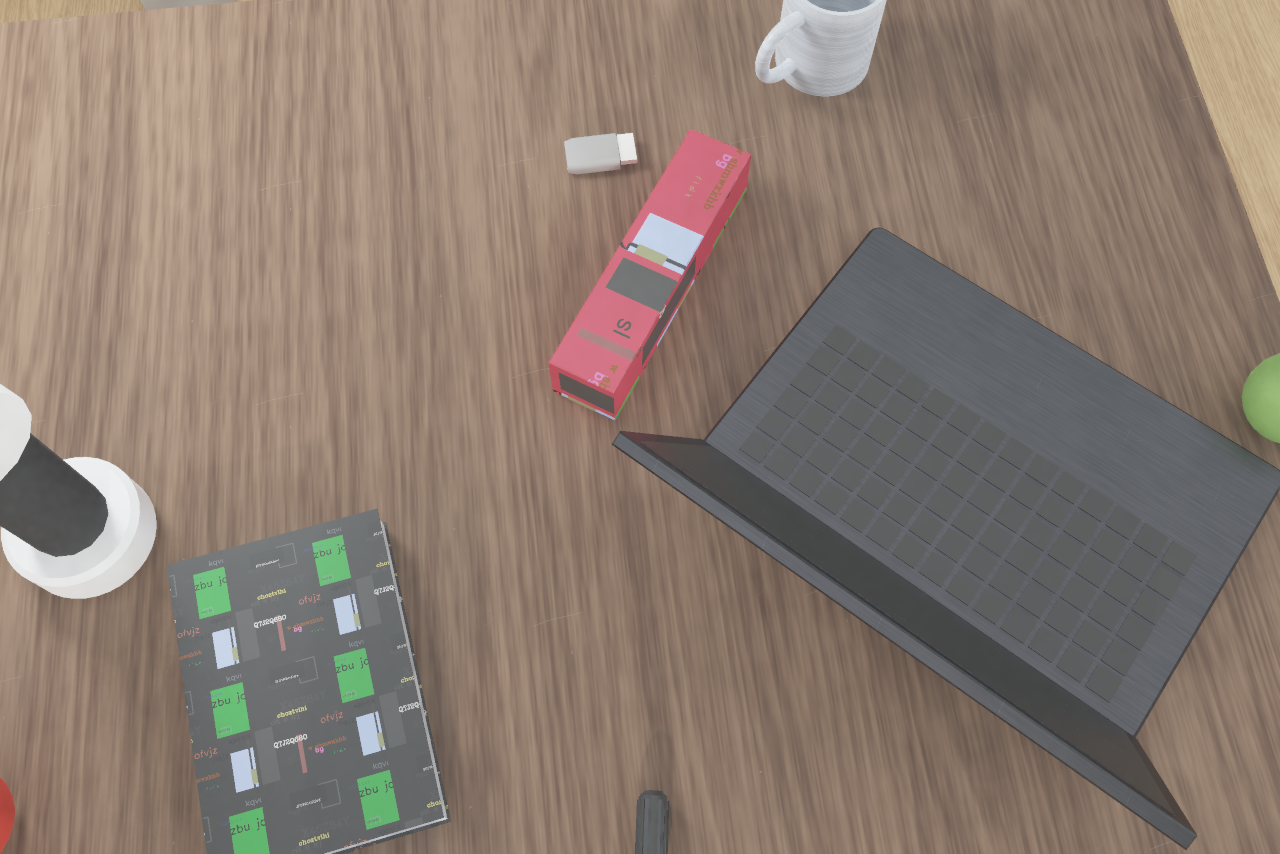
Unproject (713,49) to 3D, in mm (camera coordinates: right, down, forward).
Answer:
(55, -283, 893)

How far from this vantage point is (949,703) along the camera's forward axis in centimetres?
70.3

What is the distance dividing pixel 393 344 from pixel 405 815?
306 mm

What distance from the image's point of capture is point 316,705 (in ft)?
2.217

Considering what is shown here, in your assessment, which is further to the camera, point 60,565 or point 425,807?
point 60,565

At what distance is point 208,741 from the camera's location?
66.8cm

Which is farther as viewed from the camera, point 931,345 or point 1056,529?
point 931,345

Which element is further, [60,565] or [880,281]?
[880,281]

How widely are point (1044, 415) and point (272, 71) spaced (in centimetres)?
60.4

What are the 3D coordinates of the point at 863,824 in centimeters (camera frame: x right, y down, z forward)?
(12.7, 22.6, 67.6)

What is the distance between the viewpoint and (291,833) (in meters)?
0.649

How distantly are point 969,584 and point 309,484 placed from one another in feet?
1.361

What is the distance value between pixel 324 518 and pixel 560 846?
248 millimetres

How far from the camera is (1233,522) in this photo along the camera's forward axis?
734 mm

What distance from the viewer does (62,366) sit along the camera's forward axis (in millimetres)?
789

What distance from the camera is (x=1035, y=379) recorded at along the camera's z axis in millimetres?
772

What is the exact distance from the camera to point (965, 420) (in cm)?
76.0
